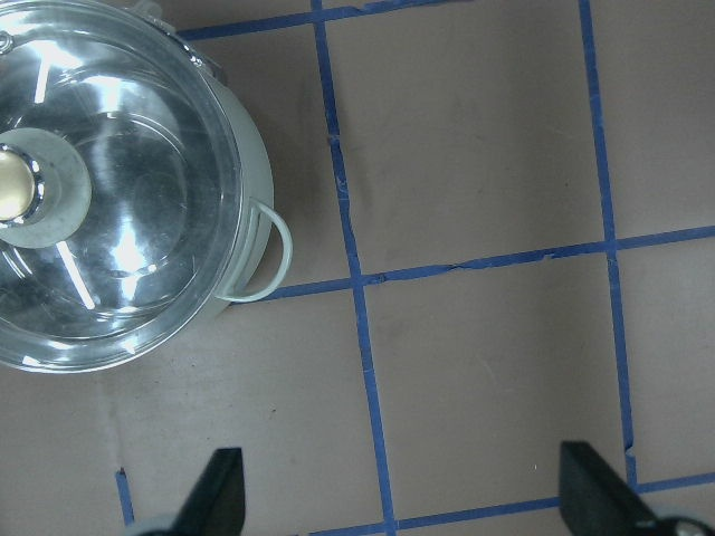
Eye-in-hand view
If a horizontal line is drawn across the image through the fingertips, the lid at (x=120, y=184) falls above it.
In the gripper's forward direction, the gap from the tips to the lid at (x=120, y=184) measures 276 millimetres.
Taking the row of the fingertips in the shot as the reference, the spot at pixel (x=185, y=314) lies above it.
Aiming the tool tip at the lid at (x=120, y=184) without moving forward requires 209 millimetres to the left and 96 millimetres up.
